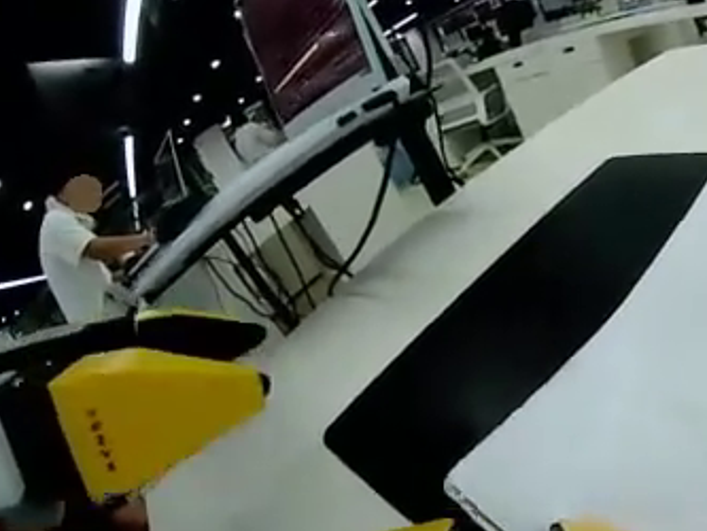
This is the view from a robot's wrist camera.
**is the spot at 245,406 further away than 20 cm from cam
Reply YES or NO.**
NO

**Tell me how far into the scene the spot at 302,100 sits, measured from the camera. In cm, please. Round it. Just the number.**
51

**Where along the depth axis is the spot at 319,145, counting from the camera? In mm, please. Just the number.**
334

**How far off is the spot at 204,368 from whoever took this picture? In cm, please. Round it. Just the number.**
9

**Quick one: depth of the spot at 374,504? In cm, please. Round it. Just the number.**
17

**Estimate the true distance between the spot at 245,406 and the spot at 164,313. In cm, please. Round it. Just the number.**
7

